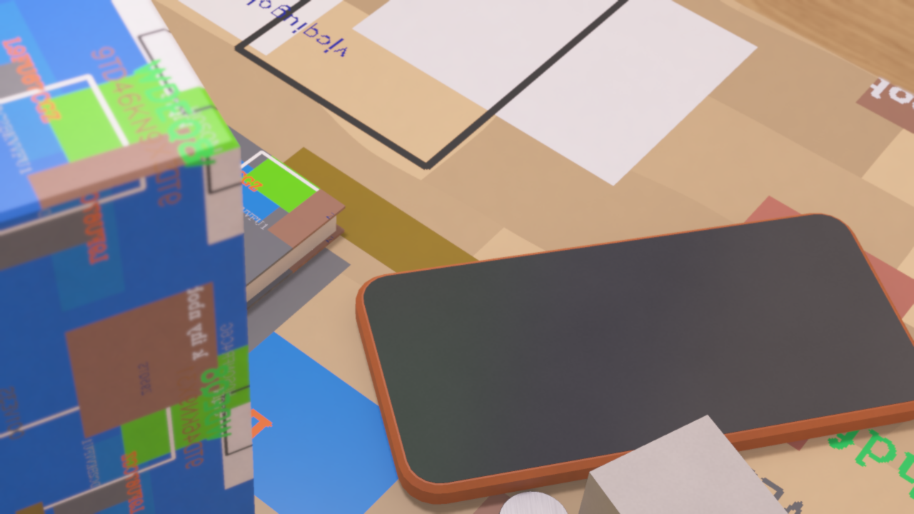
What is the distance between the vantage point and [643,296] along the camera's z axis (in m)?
0.42

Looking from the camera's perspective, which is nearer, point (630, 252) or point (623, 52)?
point (630, 252)

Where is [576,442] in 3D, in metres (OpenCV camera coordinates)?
(0.030, 0.047, 0.383)

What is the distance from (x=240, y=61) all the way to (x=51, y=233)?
29.6cm

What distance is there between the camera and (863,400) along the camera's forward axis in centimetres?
39.9

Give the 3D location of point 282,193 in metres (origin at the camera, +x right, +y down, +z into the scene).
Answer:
(-0.049, -0.018, 0.427)

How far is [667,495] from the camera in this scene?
1.131 ft

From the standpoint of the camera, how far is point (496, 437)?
382 millimetres

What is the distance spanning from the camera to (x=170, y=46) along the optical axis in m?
0.20

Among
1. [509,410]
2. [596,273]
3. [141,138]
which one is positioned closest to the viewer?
[141,138]

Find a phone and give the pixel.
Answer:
[630,352]

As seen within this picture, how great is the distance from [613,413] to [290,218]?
10.4cm

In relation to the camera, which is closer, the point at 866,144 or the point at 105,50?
the point at 105,50

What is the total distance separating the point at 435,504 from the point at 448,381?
33 mm

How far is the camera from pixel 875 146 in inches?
18.68

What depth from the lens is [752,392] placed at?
39.8 cm

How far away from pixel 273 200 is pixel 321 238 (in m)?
0.02

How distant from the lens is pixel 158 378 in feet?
0.72
